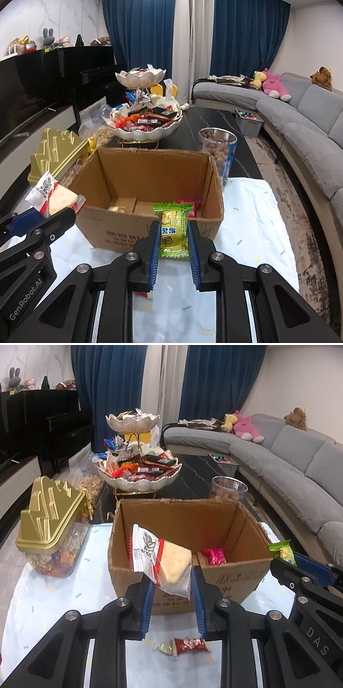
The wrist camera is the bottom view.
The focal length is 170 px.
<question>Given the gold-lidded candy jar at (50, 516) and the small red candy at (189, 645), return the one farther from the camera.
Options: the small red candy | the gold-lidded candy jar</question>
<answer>the gold-lidded candy jar</answer>
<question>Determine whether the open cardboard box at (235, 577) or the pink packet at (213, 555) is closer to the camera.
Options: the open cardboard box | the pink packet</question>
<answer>the open cardboard box</answer>
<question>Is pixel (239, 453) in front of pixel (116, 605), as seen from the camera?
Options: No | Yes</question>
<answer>No</answer>
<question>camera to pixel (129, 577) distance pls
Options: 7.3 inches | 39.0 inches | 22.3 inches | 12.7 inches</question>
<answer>7.3 inches</answer>
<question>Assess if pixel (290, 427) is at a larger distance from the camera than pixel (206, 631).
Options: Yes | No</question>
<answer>Yes</answer>
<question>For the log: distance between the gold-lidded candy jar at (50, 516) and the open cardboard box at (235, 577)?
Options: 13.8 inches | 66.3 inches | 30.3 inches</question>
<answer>13.8 inches</answer>
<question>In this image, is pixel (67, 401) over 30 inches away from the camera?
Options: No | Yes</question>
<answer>Yes</answer>
